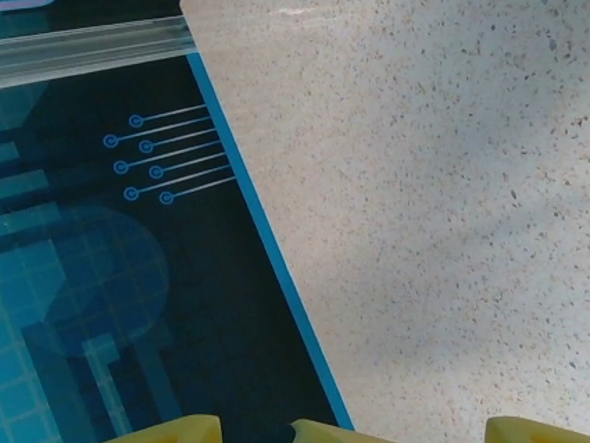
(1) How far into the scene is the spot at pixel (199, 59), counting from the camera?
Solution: 0.775 m
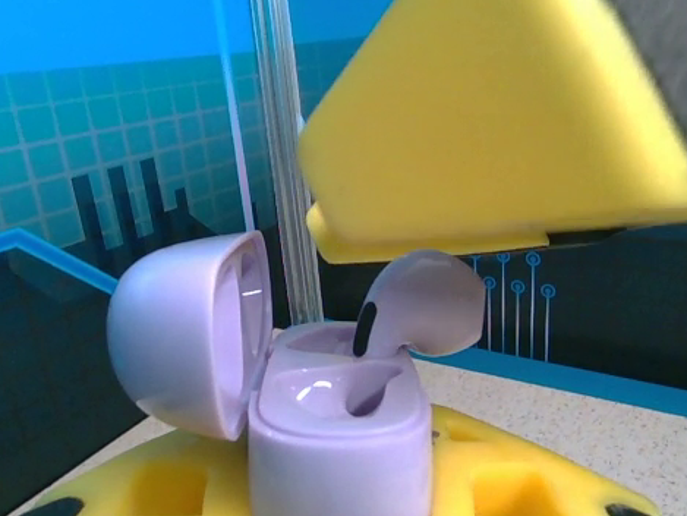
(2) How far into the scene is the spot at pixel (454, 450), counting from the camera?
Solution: 0.071 m
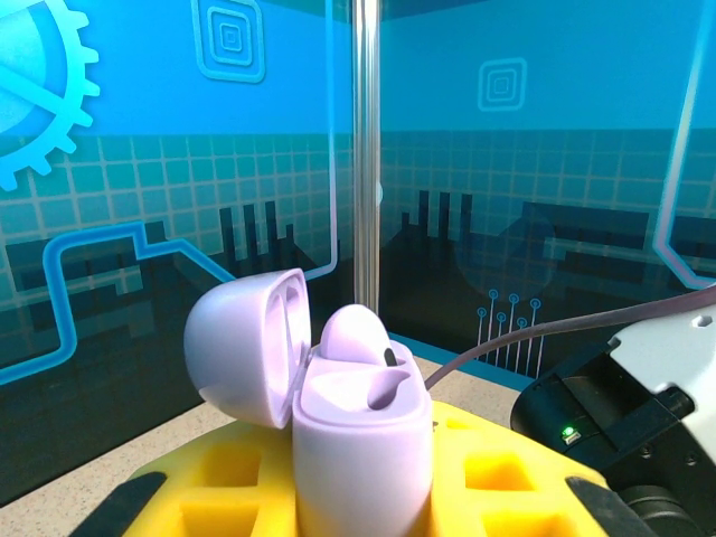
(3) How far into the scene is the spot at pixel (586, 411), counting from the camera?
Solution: 0.189 m
